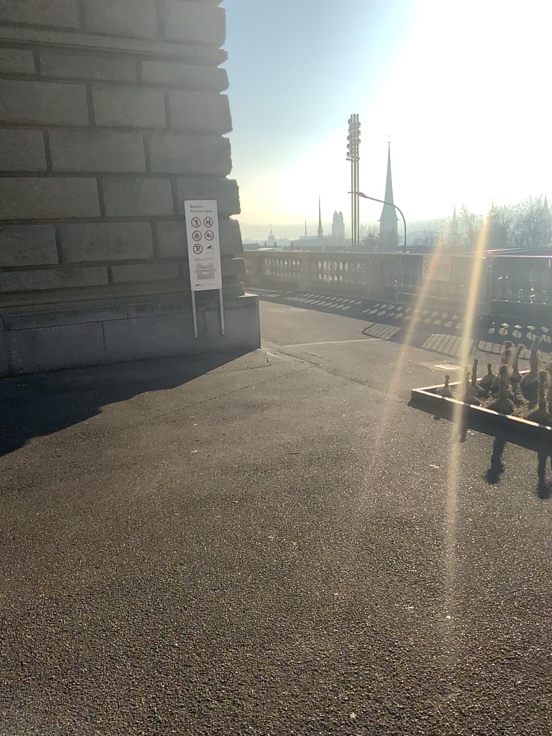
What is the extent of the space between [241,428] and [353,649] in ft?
8.78

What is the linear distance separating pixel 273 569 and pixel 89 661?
0.90 metres

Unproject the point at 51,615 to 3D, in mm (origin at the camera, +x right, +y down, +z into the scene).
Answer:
(-922, 1055, 2525)

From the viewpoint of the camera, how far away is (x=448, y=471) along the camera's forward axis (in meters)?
3.21

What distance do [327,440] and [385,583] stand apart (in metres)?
1.93

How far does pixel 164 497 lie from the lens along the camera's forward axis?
3627mm

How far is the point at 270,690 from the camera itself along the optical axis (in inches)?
81.2

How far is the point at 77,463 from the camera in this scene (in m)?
4.21

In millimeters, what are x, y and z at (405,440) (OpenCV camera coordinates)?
(961, 588, 4496)

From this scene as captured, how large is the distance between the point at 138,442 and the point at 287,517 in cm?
165

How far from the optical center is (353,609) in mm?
2492

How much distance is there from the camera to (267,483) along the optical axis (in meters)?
3.82

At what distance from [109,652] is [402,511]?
5.68 feet

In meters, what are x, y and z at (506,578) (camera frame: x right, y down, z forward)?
(1.02, 0.96, 2.69)

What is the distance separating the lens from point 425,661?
85.8 inches

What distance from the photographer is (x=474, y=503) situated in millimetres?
3455

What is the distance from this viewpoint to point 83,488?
3.77 metres

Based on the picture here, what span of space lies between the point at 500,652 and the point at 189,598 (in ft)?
4.08
